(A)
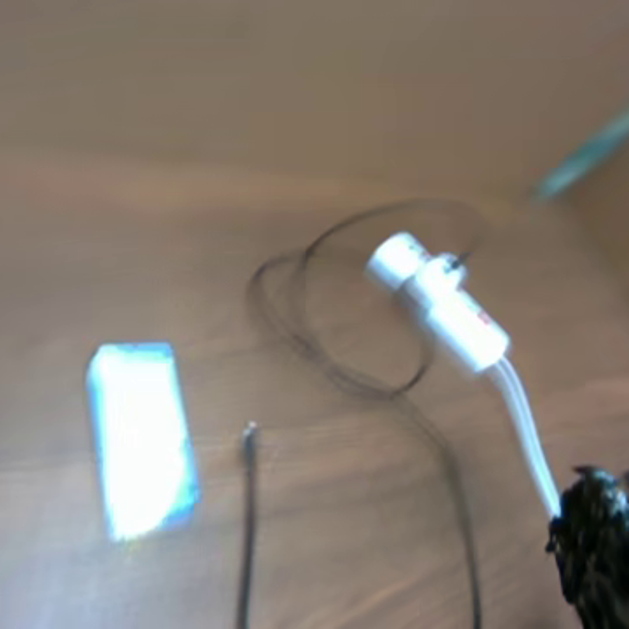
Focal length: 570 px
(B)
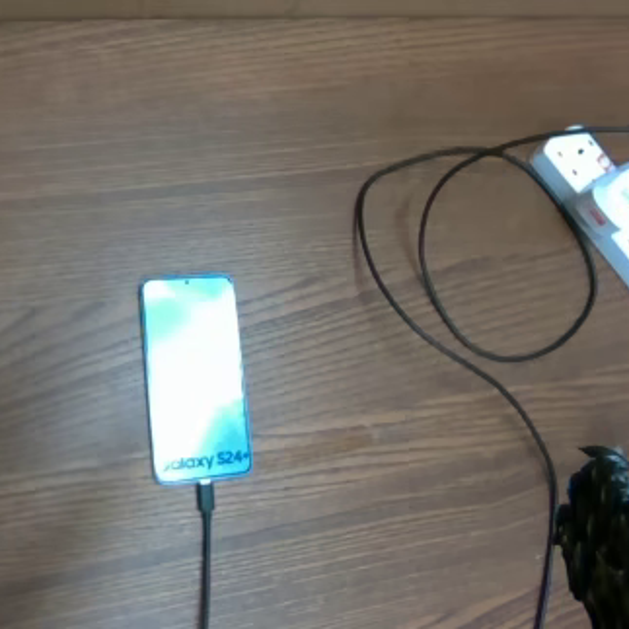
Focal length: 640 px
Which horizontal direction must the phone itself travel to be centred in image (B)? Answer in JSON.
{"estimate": "right"}

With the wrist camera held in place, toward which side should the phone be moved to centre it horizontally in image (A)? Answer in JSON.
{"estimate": "right"}

